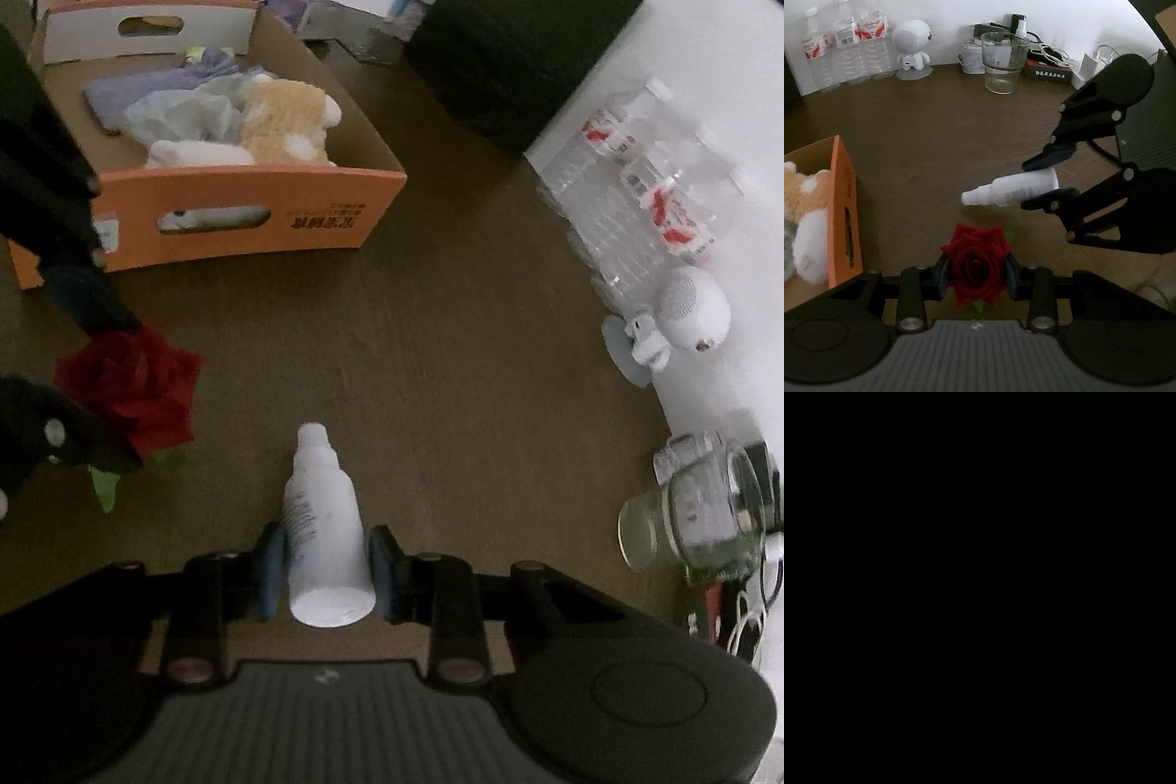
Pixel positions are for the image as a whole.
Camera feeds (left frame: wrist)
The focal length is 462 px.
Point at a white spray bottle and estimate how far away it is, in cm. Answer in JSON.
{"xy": [325, 524], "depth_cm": 13.8}
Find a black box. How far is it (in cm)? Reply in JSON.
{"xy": [512, 54], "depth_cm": 37.3}
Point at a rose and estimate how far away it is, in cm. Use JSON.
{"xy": [136, 382], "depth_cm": 13.2}
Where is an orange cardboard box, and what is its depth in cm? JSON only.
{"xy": [229, 221], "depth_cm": 23.8}
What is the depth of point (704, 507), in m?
0.228
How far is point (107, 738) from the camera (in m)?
0.039
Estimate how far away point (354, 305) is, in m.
0.286
